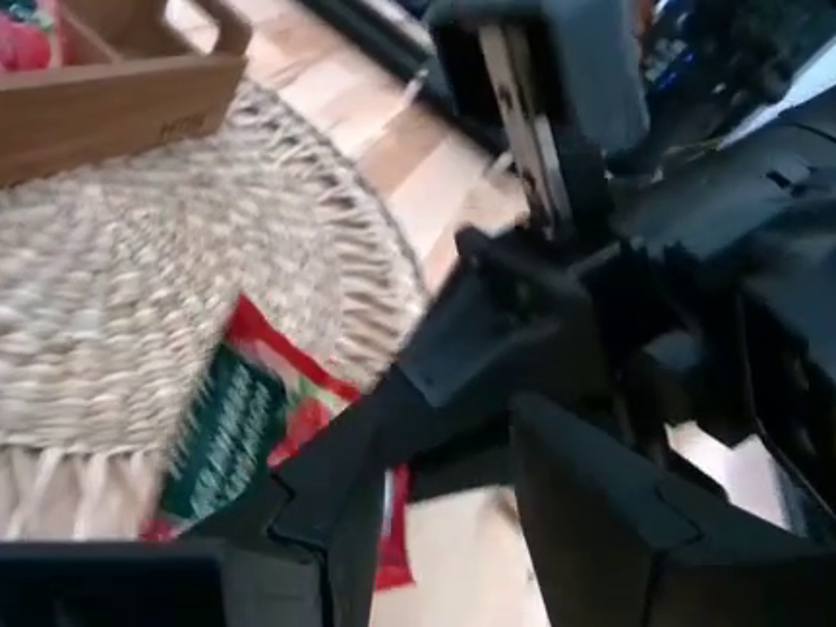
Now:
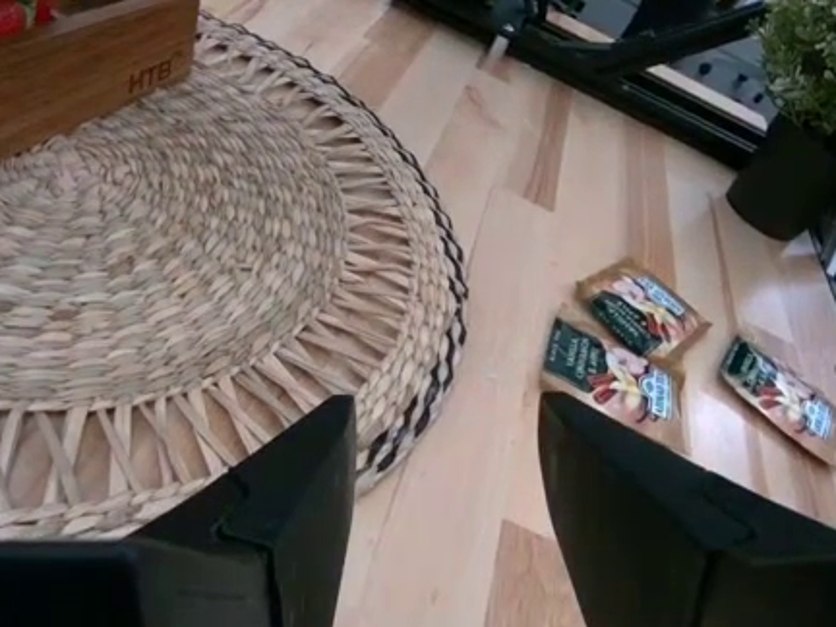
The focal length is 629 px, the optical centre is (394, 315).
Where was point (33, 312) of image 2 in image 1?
[28, 340]
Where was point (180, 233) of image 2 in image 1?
[185, 285]
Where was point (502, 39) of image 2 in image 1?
[507, 155]
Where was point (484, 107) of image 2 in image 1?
[483, 215]
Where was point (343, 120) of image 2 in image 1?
[353, 204]
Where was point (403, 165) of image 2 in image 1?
[401, 258]
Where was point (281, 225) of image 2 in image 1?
[281, 296]
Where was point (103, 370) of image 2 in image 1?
[86, 413]
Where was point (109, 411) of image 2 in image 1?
[85, 456]
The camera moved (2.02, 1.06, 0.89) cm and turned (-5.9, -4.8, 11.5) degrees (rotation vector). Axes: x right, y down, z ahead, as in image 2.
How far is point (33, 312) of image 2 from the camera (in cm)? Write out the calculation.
Match in image 1: (28, 340)
Lens distortion: small
Corrected for the turn = (28, 340) rotated by (5.9, 4.8, -11.5) degrees = (102, 340)
Parallax in x = 102 - 33 = 69 px
Pixels from centre = 102 - 394 = -292 px
Depth = (focal length * move right - pixels from centre * move ahead) / parallax = (629 * 2.02 - (-292) * 0.89) / 69 = (1270.58 - (-259.88)) / 69 = 1530.46 / 69 = 22.2 cm
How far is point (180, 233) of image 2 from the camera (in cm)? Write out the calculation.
Match in image 1: (185, 285)
Lens distortion: small
Corrected for the turn = (185, 285) rotated by (5.9, 4.8, -11.5) degrees = (232, 258)
Parallax in x = 232 - 180 = 52 px
Pixels from centre = 232 - 394 = -162 px
Depth = (focal length * move right - pixels from centre * move ahead) / parallax = (629 * 2.02 - (-162) * 0.89) / 52 = (1270.58 - (-144.18)) / 52 = 1414.76 / 52 = 27.2 cm
